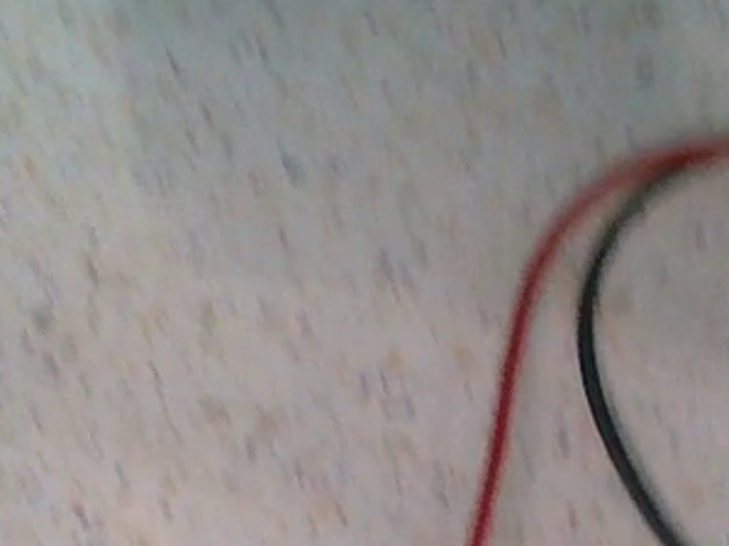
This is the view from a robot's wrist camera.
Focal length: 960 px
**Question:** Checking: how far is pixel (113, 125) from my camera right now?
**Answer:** about 210 mm

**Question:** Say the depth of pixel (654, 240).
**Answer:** about 180 mm

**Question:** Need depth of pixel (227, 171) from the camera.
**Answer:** about 202 mm

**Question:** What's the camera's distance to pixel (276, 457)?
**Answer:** about 192 mm

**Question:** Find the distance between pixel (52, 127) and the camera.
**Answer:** about 213 mm

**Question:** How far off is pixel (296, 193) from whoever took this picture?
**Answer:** about 198 mm

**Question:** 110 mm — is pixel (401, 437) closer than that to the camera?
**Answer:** no

